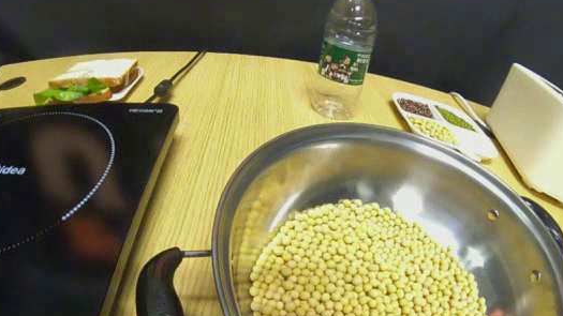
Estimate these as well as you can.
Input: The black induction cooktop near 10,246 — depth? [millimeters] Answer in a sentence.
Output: The black induction cooktop near 10,246 has a depth from the camera of 158 millimeters.
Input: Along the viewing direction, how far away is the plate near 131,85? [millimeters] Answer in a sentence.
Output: The z-distance from the camera to the plate near 131,85 is 444 millimeters.
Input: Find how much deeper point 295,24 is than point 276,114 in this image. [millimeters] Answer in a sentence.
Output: The additional distance from the camera to point 295,24, beyond point 276,114, is 215 millimeters.
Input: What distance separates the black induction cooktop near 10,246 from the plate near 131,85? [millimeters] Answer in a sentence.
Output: The straight-line distance between the black induction cooktop near 10,246 and the plate near 131,85 is 339 millimeters.
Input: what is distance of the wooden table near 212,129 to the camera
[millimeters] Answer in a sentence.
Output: The scene depth at the wooden table near 212,129 is 395 millimeters.
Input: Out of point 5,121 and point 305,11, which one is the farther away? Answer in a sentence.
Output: Comparing how far point 5,121 and point 305,11 are from the camera, the farther is point 305,11.
